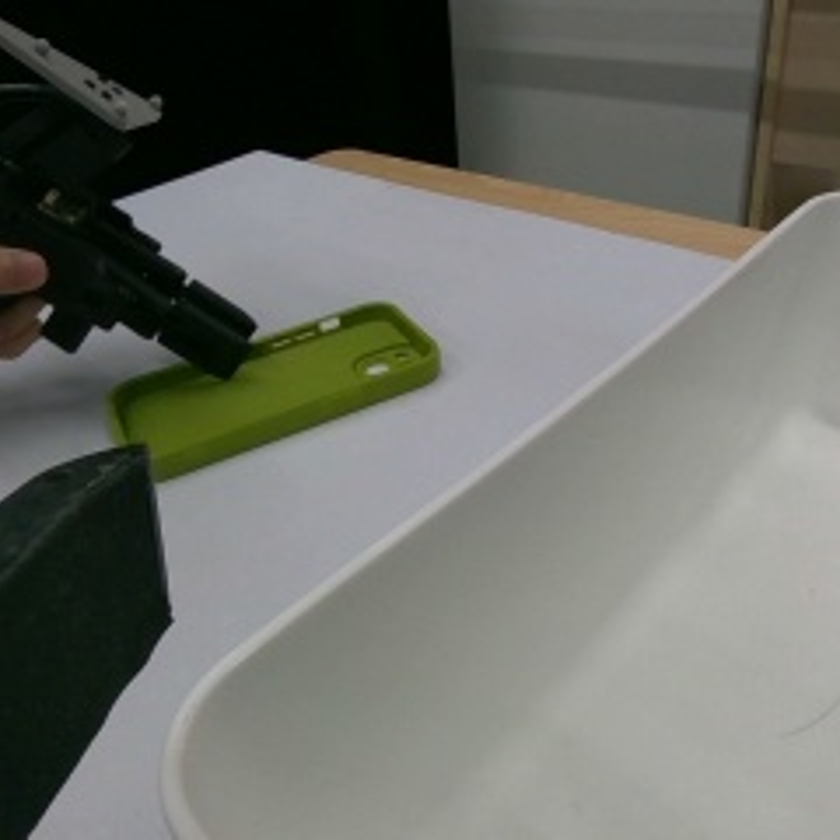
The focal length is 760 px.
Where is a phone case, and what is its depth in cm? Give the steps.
Location: (355, 358)
Opposite edges: (118, 439), (427, 336)
Span in the image = √((427 - 118)² + (439 - 336)²) = 326 px
Real span ≈ 15.3 cm
Distance = focal length · real span / span in the image = 760 · 15.3 / 326 = 35.7 cm
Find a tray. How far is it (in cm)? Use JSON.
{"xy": [607, 659], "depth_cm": 22.5}
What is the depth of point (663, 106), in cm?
146.8
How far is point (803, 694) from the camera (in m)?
0.210
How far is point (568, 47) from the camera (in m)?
1.526
